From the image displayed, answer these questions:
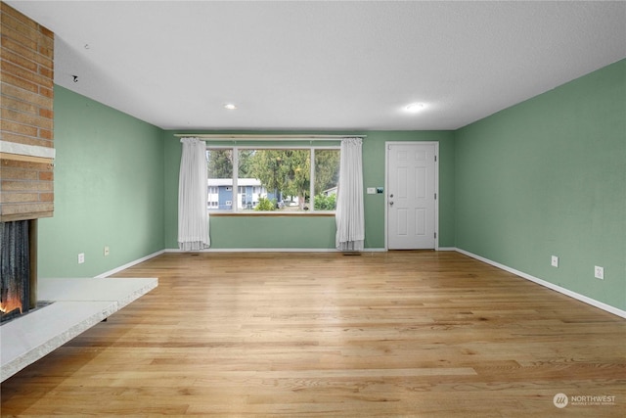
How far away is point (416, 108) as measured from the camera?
4.29 m

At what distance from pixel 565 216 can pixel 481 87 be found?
5.66 feet

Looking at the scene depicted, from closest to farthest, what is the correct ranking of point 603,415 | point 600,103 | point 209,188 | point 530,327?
point 603,415 → point 530,327 → point 600,103 → point 209,188

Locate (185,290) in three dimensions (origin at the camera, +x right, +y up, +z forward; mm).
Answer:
(-1486, -945, 3533)

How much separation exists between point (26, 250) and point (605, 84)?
5145 millimetres

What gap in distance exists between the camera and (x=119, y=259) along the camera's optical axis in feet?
14.5

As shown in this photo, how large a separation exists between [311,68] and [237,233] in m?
3.76

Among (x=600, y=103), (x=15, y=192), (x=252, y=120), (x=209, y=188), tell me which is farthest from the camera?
(x=209, y=188)

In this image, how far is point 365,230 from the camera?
5926mm

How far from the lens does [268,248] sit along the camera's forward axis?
589 cm

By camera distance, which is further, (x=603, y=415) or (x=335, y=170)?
(x=335, y=170)

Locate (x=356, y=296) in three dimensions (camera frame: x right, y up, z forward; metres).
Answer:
(0.48, -0.96, 3.34)

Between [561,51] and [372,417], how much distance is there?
3188 millimetres

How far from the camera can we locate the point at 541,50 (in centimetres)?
257

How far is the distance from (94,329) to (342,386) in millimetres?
2086

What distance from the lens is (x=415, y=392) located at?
1.71 m

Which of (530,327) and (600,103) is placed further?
(600,103)

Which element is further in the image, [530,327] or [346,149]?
[346,149]

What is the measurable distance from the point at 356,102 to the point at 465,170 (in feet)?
9.37

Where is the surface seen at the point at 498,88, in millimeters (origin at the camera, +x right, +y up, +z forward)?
(2147, 1393, 3516)

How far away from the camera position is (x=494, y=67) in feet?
9.52

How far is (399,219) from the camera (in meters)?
5.95

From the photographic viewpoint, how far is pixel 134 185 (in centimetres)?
481
